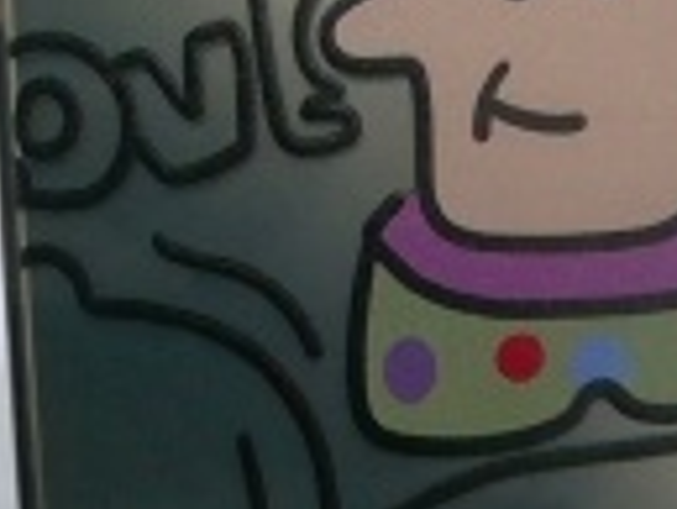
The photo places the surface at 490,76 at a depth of 8.8 cm.
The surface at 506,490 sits 8.4 cm from the camera.
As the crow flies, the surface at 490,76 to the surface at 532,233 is 1.3 cm.
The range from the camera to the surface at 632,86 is 8.7 cm.
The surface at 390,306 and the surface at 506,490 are 1.6 cm apart.
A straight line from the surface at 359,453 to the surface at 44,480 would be 2.5 cm long.
